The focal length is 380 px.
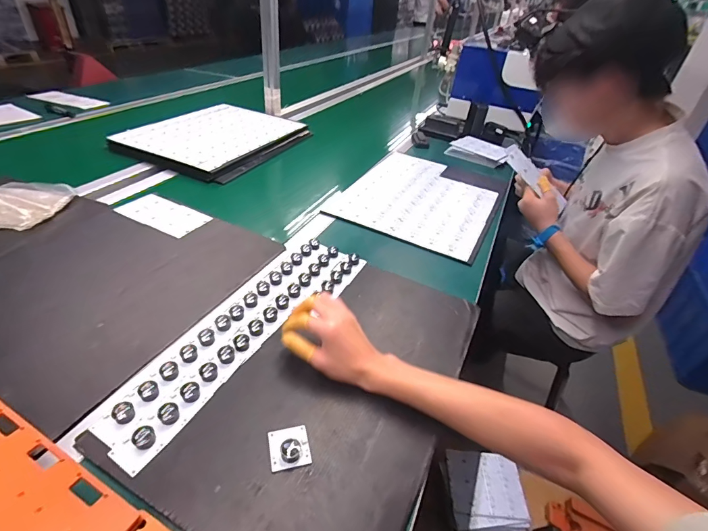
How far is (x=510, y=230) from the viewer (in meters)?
1.07

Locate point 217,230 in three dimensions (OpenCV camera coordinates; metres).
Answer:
(-0.279, -0.072, 0.765)

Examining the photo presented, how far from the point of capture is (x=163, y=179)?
950 millimetres

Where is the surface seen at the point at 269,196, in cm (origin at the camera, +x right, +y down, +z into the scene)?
(-32.4, -26.7, 144.7)

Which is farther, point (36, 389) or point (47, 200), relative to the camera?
point (47, 200)

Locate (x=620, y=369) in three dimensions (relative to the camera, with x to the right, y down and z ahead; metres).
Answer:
(1.072, 0.420, 1.511)

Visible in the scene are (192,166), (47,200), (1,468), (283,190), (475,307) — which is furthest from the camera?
(283,190)

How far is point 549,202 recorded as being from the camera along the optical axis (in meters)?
0.81

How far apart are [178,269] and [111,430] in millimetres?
288

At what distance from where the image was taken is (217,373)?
19.68 inches

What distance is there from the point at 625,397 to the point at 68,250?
190.8cm

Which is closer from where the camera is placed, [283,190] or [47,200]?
[47,200]

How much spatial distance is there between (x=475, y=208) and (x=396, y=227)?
0.25 m

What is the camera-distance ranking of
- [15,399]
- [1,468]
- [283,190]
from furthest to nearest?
1. [283,190]
2. [15,399]
3. [1,468]

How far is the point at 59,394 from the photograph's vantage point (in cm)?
45.3

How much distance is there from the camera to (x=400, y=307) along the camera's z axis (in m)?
0.63

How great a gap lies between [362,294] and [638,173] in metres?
0.57

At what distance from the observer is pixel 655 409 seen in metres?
1.59

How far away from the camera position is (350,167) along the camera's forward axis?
1.65 meters

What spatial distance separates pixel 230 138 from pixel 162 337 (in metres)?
0.73

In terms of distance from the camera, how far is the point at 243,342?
0.54 meters

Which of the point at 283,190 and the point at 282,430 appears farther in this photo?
the point at 283,190

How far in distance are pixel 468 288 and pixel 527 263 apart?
401 mm
